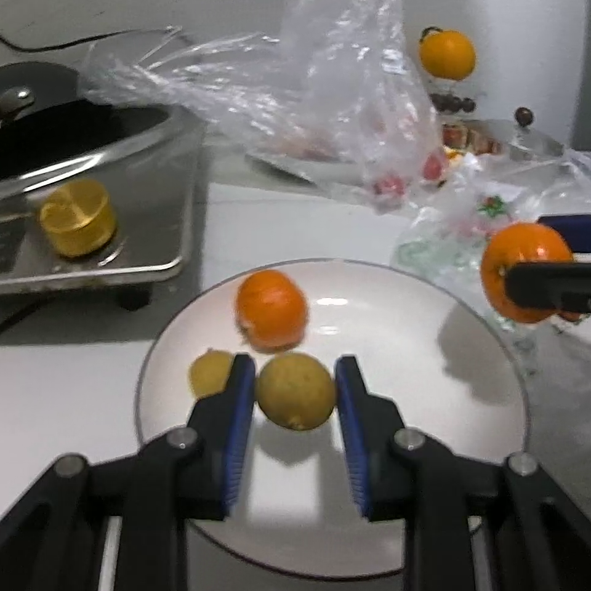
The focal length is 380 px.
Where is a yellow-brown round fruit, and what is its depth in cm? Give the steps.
Pixel: (295, 388)
Endpoints: (279, 425), (313, 358)
Span in pixels = √((313 − 279)² + (425 − 358)²) = 75 px
Physical span ≈ 2.3 cm
Depth = focal length × physical span / span in pixels = 380 × 2.3 / 75 = 11.7 cm
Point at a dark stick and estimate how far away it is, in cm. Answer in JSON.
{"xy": [22, 313], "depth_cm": 22.5}
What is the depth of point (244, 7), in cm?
49.1
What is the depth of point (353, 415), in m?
0.090
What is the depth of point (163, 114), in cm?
31.8
